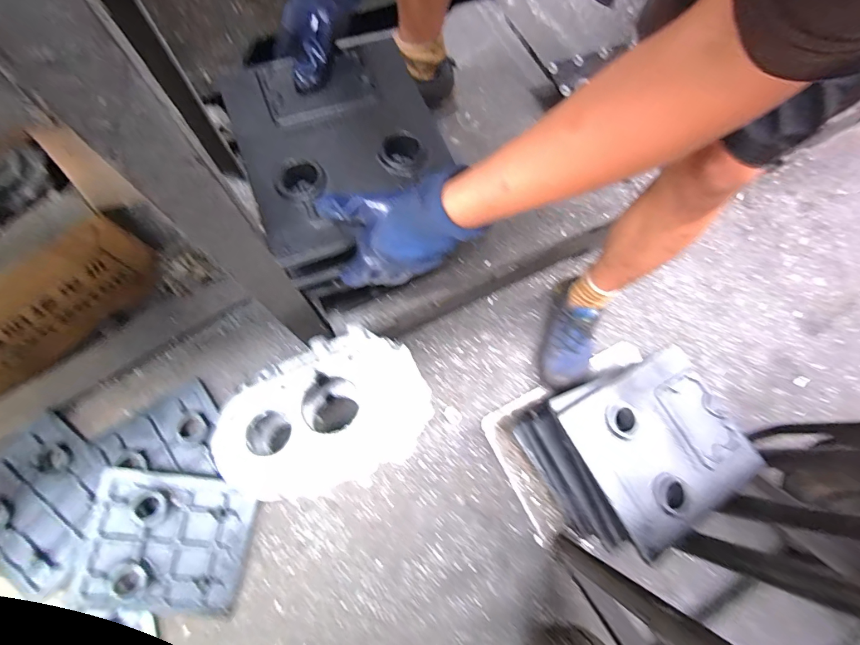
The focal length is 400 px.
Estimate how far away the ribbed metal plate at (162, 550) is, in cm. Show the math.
Edges: (82, 531), (248, 550)
Actual size ≈ 27.6 cm
Size in the image = √((248 − 82)² + (550 − 531)²) = 167 px
Distance from the camera = focal length × actual size ÷ size in the image = 400 × 27.6 ÷ 167 = 66.1 cm
